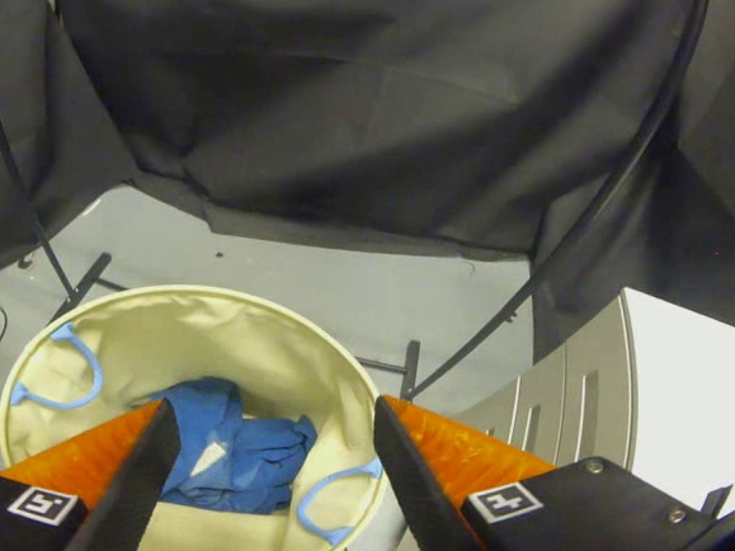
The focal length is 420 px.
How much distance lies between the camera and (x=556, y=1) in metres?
0.659

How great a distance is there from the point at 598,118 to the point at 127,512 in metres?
1.146

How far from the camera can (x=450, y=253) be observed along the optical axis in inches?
47.43

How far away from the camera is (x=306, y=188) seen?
1014 mm

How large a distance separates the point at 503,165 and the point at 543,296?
48.8 cm

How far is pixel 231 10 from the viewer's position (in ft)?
2.151

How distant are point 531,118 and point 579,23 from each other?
12.46 inches

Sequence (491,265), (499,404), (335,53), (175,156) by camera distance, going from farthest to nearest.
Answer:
(491,265) > (175,156) > (335,53) > (499,404)

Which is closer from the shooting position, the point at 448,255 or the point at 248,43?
the point at 248,43

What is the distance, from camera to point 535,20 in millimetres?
705

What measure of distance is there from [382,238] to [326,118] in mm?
434

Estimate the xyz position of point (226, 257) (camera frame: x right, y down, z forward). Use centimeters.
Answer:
(-37.2, -5.2, 103.2)

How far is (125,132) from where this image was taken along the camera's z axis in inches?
36.46

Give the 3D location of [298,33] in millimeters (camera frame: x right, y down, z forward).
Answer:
(-121, -583, 717)

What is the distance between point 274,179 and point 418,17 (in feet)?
1.886

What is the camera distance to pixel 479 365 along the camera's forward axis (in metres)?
1.006

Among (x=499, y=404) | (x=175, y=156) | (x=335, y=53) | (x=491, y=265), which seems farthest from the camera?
(x=491, y=265)

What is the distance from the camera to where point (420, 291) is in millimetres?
1115

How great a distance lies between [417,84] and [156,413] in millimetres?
893

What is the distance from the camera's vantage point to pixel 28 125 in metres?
0.682

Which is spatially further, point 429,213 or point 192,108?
point 429,213

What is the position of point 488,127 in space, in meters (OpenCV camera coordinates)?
(0.306, -0.384, 0.889)

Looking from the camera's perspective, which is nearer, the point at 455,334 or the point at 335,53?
the point at 335,53
